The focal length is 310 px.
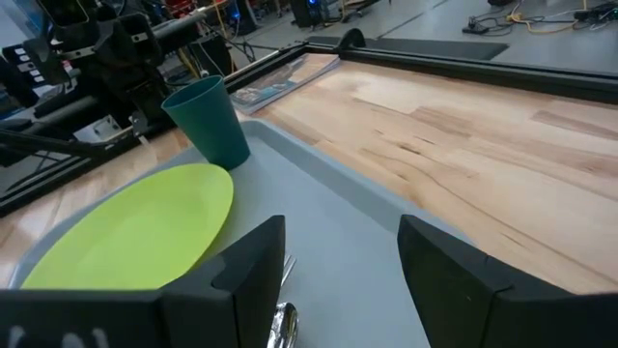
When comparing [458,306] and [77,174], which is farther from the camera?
[77,174]

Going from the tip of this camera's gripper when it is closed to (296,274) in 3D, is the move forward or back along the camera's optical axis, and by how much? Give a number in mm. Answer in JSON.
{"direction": "forward", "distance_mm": 144}

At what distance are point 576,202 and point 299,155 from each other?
263mm

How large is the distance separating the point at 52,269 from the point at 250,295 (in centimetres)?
39.3

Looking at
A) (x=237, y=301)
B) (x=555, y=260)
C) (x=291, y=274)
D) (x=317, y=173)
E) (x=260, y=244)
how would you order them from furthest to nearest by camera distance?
(x=317, y=173), (x=291, y=274), (x=555, y=260), (x=260, y=244), (x=237, y=301)

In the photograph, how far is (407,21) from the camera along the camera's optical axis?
3.420 metres

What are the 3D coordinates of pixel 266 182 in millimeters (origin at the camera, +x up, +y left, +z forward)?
(-8, 51, 368)

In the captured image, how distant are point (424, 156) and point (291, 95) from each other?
309 millimetres

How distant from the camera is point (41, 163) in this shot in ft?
2.116

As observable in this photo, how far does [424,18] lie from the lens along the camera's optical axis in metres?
3.351

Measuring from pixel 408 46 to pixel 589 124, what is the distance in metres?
2.916

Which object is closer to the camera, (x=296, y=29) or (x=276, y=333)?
(x=276, y=333)

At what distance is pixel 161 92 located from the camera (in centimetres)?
61.6

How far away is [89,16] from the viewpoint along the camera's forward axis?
438 mm

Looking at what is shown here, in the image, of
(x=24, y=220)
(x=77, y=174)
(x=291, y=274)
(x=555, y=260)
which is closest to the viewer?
(x=555, y=260)

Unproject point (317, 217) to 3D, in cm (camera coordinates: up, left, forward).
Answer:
(-3.9, -0.8, 29.7)

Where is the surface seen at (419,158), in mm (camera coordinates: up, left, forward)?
(17, -111, 316)

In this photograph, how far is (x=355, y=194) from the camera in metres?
0.296

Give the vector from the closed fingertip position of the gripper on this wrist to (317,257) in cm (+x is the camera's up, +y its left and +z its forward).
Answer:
(-5.0, 0.4, 15.1)

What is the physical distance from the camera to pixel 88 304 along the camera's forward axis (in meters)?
0.035

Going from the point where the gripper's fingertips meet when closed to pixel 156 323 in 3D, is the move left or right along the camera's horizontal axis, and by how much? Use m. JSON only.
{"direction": "left", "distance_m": 0.028}

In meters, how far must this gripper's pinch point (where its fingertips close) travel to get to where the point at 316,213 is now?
0.193

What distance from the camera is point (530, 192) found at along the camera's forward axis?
0.243m

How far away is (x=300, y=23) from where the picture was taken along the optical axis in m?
4.334

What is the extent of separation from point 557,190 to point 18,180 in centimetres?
84.7

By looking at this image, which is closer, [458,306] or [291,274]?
[458,306]

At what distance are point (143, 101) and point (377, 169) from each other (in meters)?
0.495
